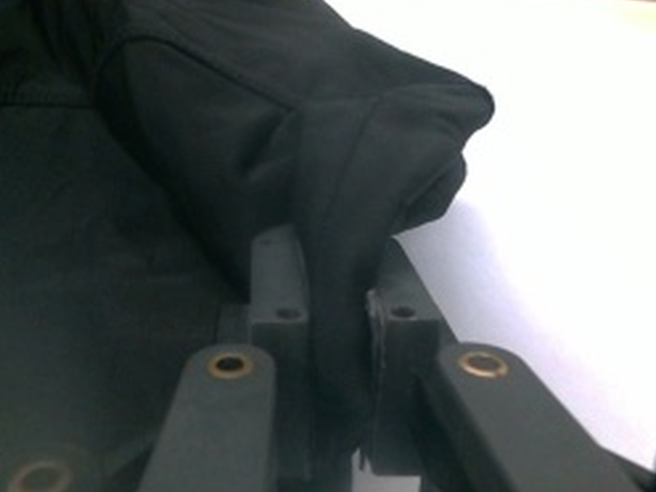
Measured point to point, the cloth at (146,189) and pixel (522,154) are 205 mm apart.
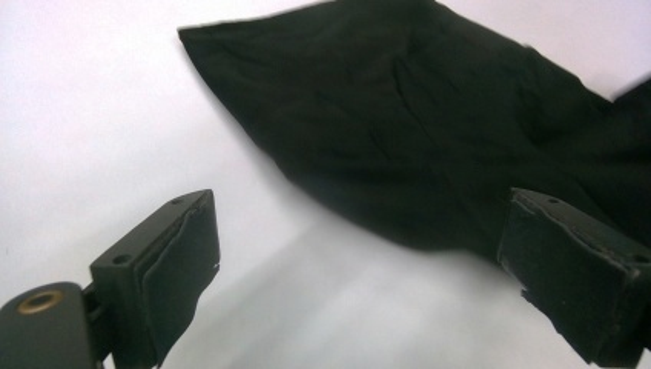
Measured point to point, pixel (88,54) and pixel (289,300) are 176 mm apart.
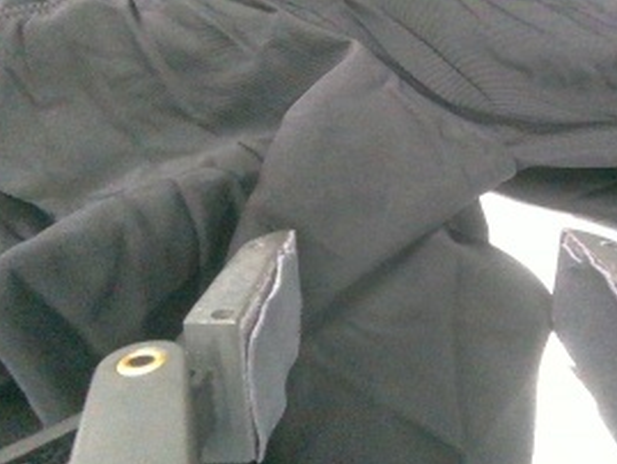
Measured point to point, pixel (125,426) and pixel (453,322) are 94 mm apart.
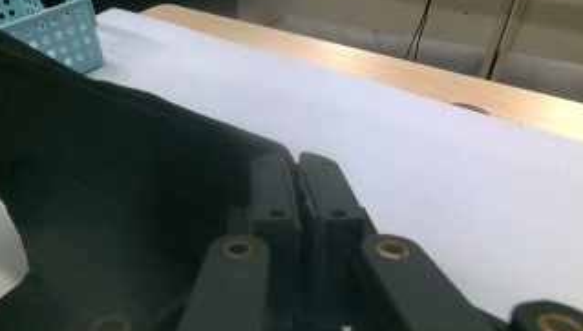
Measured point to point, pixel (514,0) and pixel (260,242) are 1466 mm apart.
